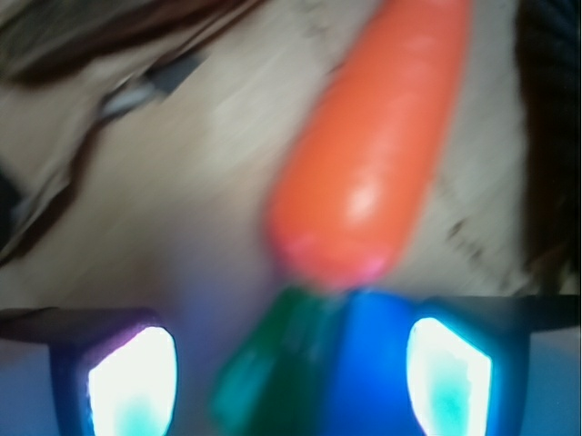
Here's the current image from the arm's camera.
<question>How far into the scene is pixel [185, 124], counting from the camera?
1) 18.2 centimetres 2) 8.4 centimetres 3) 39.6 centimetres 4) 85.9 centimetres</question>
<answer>2</answer>
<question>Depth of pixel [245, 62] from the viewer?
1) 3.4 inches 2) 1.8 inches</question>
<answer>1</answer>
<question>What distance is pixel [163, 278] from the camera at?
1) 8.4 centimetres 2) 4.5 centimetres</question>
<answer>1</answer>
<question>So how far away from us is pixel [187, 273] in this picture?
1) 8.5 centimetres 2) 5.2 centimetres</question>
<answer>1</answer>
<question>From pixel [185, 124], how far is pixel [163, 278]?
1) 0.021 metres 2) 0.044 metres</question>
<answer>2</answer>
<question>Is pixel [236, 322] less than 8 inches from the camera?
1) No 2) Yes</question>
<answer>2</answer>
